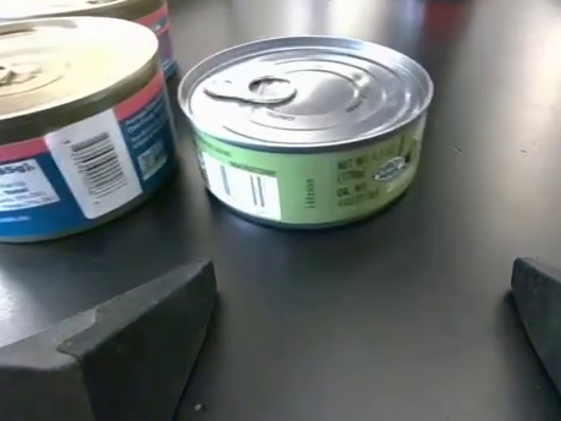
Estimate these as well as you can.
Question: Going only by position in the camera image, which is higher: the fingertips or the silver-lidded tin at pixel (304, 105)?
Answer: the silver-lidded tin at pixel (304, 105)

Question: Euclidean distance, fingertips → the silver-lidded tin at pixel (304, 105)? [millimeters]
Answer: 54 millimeters

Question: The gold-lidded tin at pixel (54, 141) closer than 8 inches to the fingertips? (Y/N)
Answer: Y

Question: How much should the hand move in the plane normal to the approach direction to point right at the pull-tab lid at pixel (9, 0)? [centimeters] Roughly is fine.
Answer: left by 15 centimeters / up by 8 centimeters

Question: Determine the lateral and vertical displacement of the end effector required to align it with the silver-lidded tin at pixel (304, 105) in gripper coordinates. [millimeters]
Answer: left by 17 millimeters / up by 43 millimeters

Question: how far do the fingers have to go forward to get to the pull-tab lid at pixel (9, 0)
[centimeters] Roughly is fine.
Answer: 10 centimeters

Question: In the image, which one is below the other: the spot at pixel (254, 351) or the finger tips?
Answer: the spot at pixel (254, 351)

